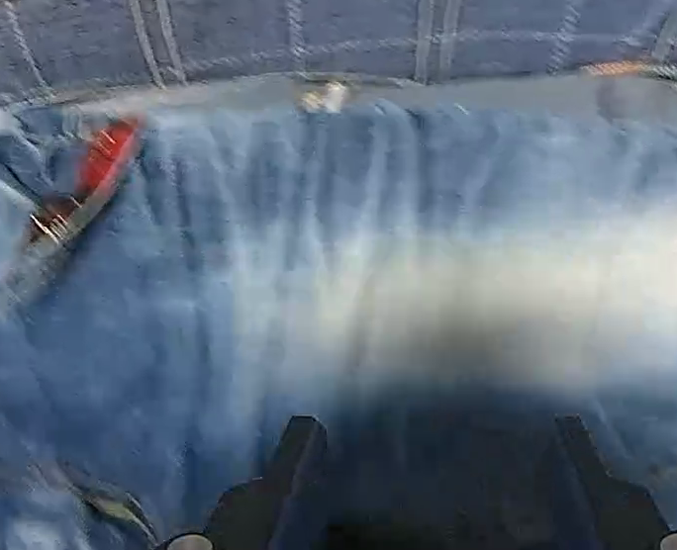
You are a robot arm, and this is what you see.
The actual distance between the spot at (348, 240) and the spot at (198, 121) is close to 75 mm.
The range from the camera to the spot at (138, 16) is 283 mm.
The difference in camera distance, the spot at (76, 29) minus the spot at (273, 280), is 76 mm.
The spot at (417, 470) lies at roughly 174 mm from the camera.
